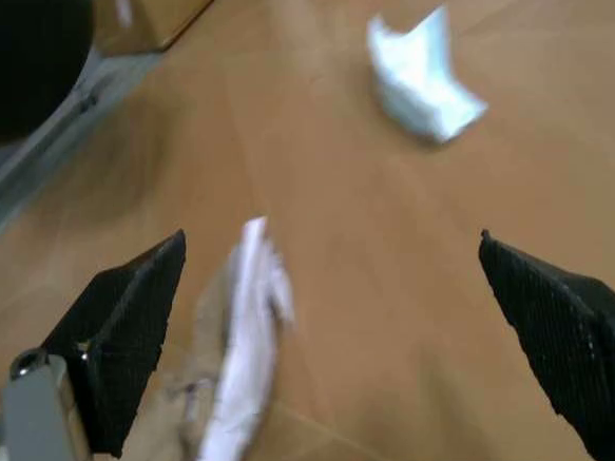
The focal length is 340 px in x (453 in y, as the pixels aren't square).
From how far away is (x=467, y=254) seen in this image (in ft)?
0.937

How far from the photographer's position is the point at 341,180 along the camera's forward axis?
1.229 ft

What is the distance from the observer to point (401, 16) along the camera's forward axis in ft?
1.754

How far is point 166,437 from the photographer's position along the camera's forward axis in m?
0.226

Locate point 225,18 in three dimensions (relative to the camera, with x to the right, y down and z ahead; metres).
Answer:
(-0.189, -0.361, 0.764)

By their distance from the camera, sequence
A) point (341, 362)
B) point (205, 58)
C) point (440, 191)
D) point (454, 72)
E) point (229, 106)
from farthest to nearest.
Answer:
point (205, 58)
point (229, 106)
point (454, 72)
point (440, 191)
point (341, 362)

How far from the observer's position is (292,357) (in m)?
0.279

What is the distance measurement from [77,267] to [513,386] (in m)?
0.484

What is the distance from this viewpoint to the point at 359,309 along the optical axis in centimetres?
28.6

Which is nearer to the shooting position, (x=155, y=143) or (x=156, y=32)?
(x=155, y=143)

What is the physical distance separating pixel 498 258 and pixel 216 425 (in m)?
0.176

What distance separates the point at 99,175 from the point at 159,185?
5.93 inches

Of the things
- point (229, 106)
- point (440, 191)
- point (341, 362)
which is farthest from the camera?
point (229, 106)

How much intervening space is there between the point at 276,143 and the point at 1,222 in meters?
0.507

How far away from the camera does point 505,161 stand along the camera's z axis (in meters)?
0.326

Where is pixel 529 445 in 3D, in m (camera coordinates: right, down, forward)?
(0.134, 0.098, 0.206)

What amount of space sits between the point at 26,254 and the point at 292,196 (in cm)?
41.5

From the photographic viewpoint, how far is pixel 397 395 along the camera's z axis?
24.2 centimetres

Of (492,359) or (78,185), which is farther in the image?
(78,185)

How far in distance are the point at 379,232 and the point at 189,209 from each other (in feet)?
0.789

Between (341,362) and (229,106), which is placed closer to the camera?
(341,362)

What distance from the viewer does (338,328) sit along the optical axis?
0.281m

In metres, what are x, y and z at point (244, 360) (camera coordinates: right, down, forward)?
(-0.044, 0.067, 0.228)
